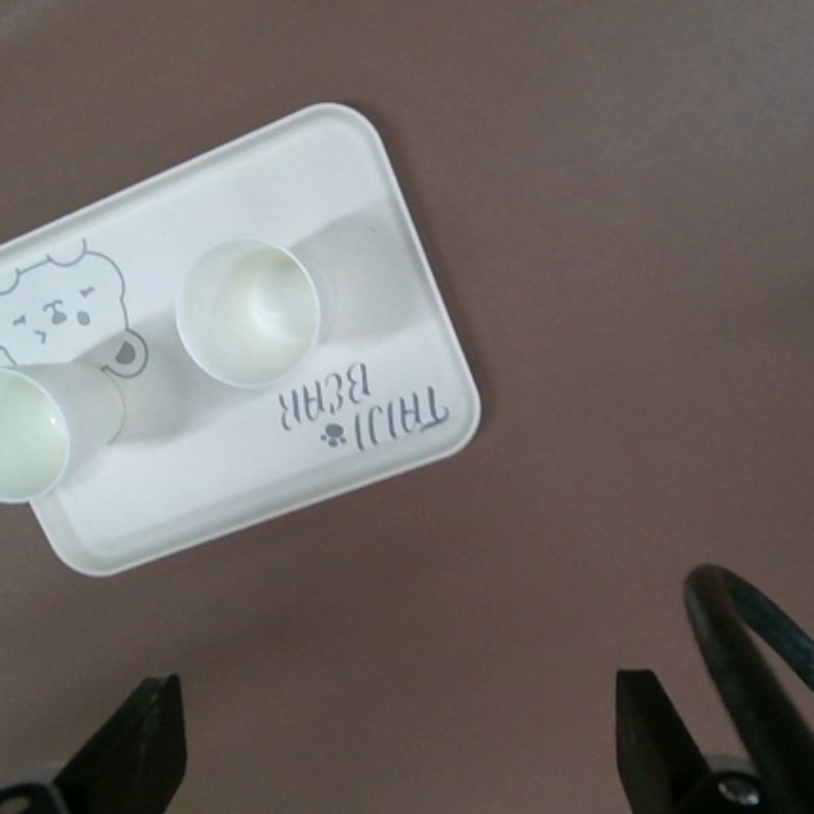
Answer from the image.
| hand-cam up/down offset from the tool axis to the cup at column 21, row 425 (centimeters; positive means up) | 2 |
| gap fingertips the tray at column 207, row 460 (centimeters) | 35 |
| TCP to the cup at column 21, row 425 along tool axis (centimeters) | 27 |
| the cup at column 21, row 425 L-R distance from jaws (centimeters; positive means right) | -24 |
